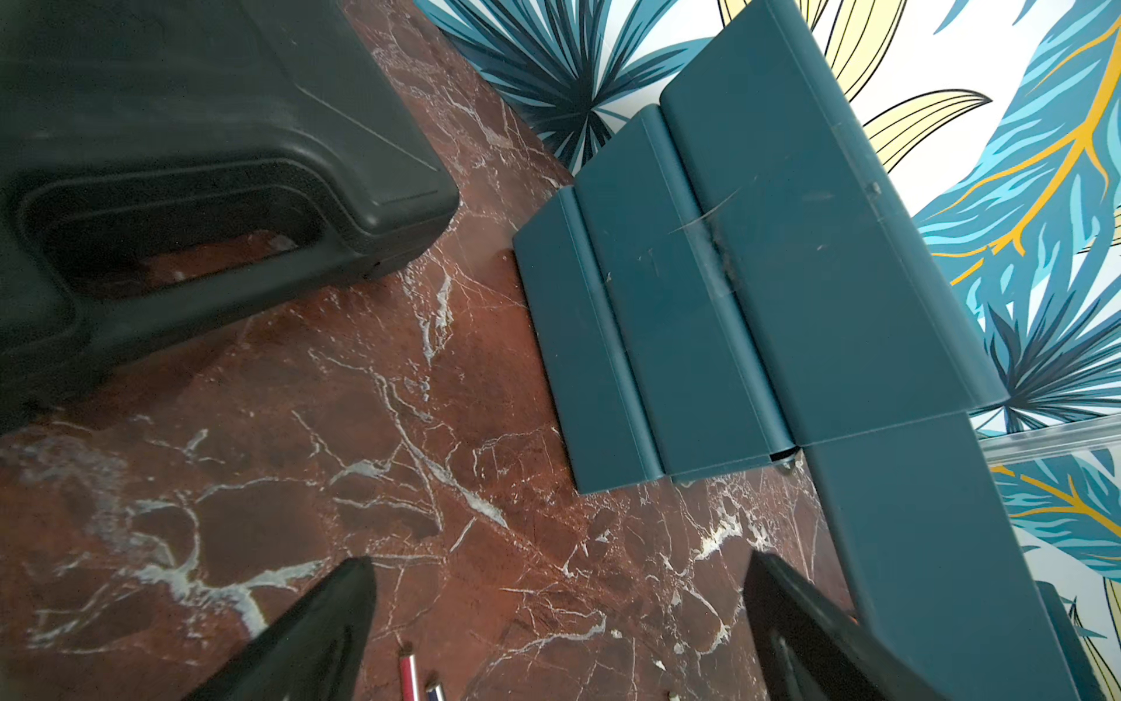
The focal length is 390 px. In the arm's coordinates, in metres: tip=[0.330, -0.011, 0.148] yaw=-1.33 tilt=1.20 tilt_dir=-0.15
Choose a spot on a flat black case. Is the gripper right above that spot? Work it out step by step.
Flat black case: at (181, 152)
Spot straight below the gripper: (349, 593)
Offset right in the image ≈ -0.114 m
Offset up in the image ≈ 0.120 m
Image right, in the arm's axes = (cos(yaw), sin(yaw)) = (cos(-1.33), sin(-1.33)) = (0.238, -0.971)
Image up, in the arm's axes = (-sin(yaw), cos(yaw)) = (0.971, 0.238)
Move = offset right · image right + offset up · image up = -0.114 · (0.238, -0.971) + 0.120 · (0.971, 0.238) = (0.089, 0.139) m
Target = tip + move = (0.330, -0.011) + (0.089, 0.139) = (0.419, 0.128) m
Length of the move = √(0.089² + 0.139²) = 0.165 m
Lined up (within 0.02 m)? 0.165 ≥ 0.02, so no
